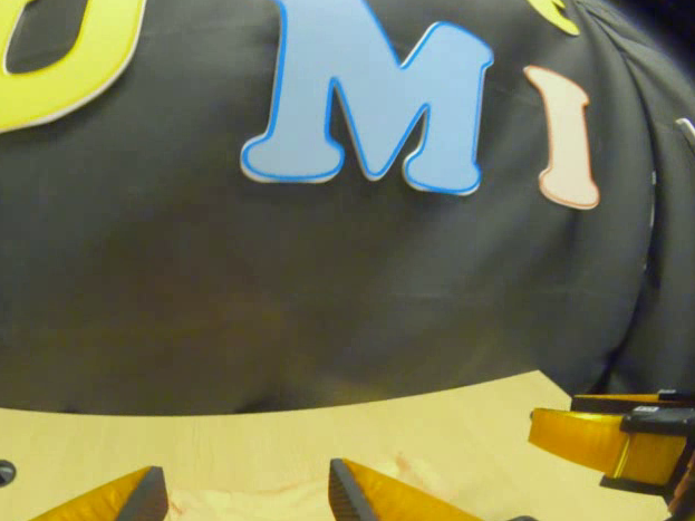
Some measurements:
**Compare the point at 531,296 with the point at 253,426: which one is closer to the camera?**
point at 253,426

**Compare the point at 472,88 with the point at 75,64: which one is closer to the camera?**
point at 75,64

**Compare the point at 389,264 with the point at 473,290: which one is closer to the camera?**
point at 389,264

